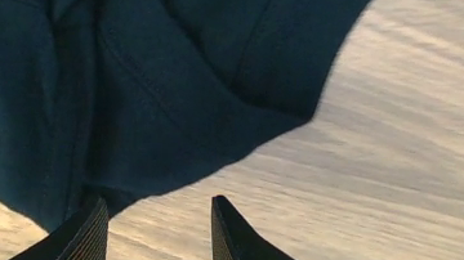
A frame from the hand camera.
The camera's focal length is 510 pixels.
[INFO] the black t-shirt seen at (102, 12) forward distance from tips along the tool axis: 4 cm
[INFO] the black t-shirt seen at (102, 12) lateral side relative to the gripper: Left
